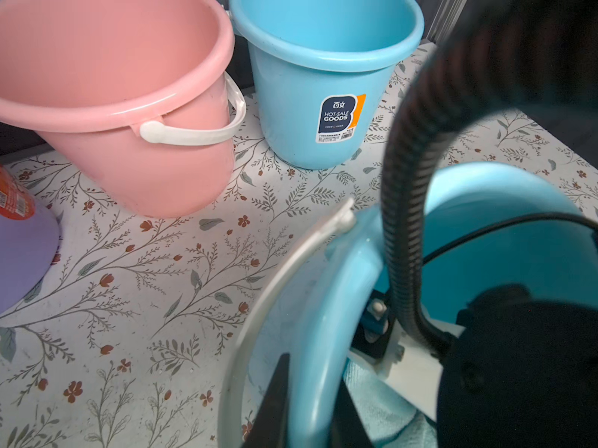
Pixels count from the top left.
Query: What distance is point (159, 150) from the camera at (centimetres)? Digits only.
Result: 22.5
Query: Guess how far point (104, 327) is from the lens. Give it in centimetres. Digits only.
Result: 27.9
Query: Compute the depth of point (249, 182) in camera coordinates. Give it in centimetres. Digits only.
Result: 38.2
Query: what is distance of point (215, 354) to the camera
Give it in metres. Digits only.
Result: 0.272
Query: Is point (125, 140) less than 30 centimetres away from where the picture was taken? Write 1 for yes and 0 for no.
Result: 1
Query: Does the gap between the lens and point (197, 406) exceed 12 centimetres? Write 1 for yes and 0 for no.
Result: 1
